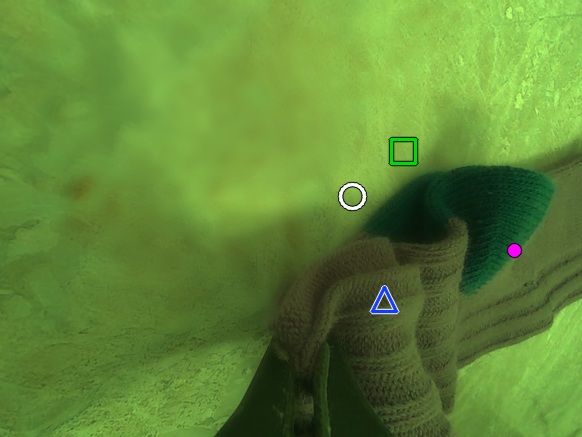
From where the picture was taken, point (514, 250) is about 10.8 centimetres away.
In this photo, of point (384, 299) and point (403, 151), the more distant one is point (403, 151).
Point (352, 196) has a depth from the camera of 10.4 centimetres.
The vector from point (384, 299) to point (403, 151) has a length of 4.4 centimetres.
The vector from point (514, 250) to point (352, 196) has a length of 5.1 centimetres.
